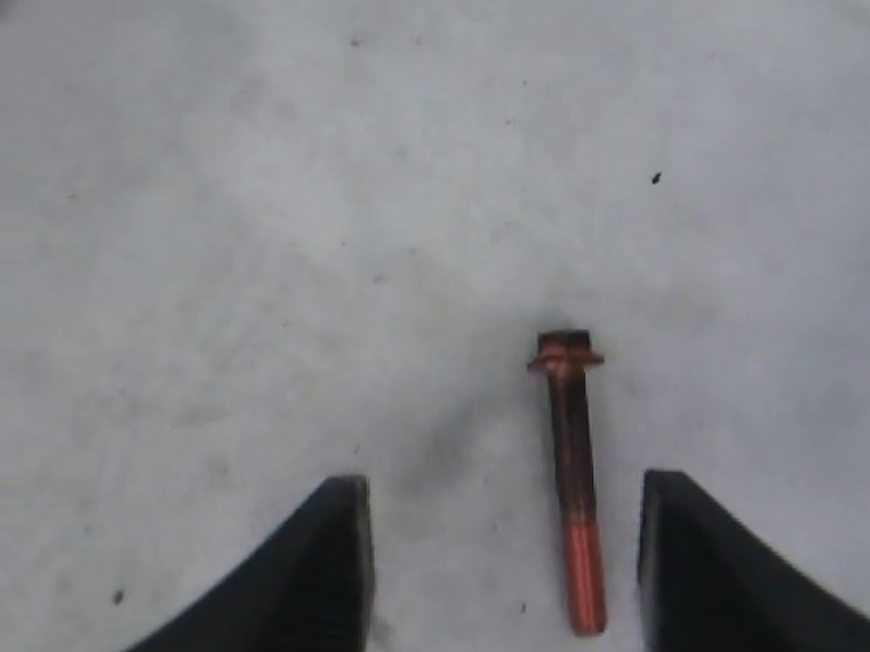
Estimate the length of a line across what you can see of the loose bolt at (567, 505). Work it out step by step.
Actual span ≈ 7.5 cm
Edge pixels: (565, 331), (569, 621)
Span in pixels = √((569 − 565)² + (621 − 331)²) = 290 px
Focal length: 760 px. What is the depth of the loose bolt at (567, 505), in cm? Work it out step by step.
Distance = focal length × actual span ÷ span in pixels = 760 × 7.5 ÷ 290 = 19.7 cm
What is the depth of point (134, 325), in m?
0.194
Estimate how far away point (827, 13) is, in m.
0.250
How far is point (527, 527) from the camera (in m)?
0.204
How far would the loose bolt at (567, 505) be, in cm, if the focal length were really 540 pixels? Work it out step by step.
Distance = focal length × actual span ÷ span in pixels = 540 × 7.5 ÷ 290 = 14.0 cm
